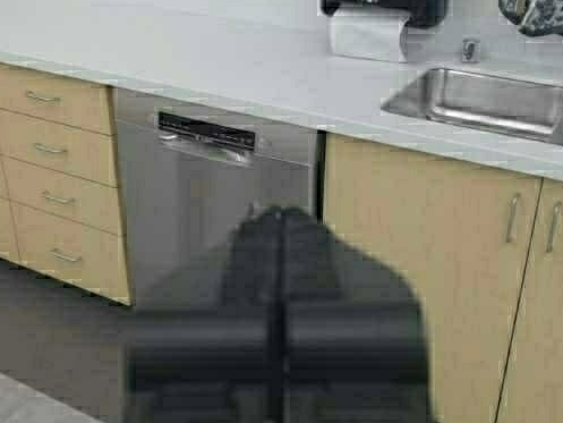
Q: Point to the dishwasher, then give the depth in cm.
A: 214,196, 161 cm
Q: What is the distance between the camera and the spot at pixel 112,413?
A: 175 cm.
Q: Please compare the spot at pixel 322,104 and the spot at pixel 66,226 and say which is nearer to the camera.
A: The spot at pixel 322,104.
